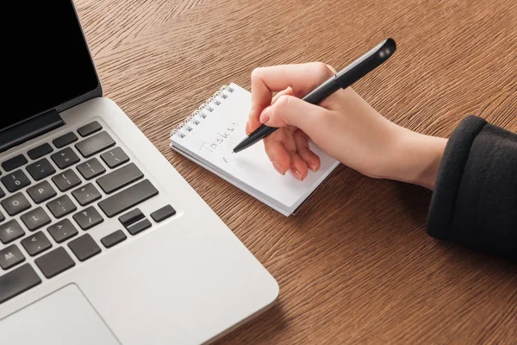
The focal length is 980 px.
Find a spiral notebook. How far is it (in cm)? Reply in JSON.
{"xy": [248, 163], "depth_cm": 67.7}
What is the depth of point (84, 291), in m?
0.597
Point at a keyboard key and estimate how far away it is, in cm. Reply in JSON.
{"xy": [127, 198], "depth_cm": 63.1}
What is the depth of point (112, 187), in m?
0.635
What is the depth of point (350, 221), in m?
0.650
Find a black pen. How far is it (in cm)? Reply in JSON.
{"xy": [332, 84], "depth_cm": 65.4}
